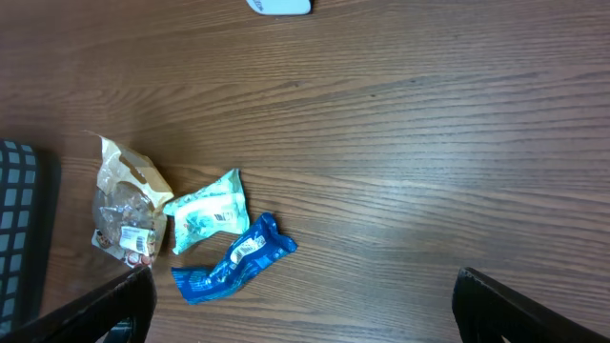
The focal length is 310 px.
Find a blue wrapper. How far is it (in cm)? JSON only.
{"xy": [261, 247], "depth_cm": 37.0}
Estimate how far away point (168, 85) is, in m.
0.49
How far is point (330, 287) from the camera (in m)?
0.37
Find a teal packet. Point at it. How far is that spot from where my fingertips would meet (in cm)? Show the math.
Where the fingertips would meet: at (301, 283), depth ≈ 9.5 cm
Teal packet: at (208, 211), depth ≈ 39.4 cm
Ahead = object depth - fingertip depth = 39.4 - 9.5 = 29.9 cm
Right of the fingertips ≈ -12.0 cm
Down from the fingertips ≈ 1.8 cm
Distance = √(ahead² + right² + down²) = √(29.9² + (-12.0)² + 1.8²) = 32.3 cm
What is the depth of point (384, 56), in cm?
36.6
